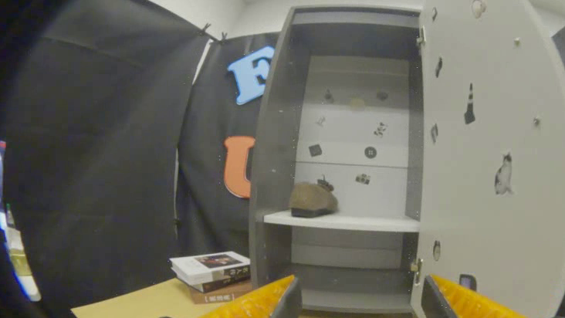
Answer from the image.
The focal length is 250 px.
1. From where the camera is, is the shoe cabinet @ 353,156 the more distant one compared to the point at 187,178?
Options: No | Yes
No
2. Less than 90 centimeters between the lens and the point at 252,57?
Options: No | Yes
No
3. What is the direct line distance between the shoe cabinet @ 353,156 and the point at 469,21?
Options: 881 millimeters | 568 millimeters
568 millimeters
